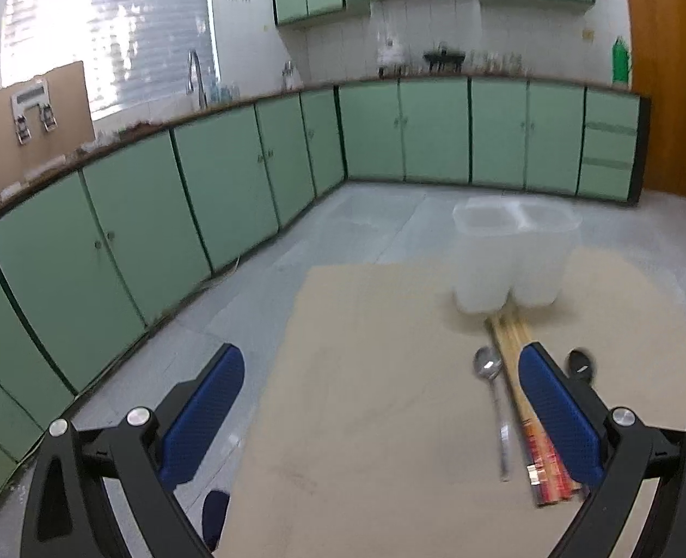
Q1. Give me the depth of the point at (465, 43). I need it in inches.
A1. Depth: 76.0in.

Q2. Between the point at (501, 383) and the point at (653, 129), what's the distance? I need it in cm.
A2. Close to 277.2cm.

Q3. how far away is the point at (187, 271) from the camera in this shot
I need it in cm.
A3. Around 136.3cm.

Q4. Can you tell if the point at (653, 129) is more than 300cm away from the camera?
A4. No.

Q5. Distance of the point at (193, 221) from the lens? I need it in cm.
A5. I'd say 134.4cm.

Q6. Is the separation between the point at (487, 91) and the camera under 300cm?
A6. Yes.

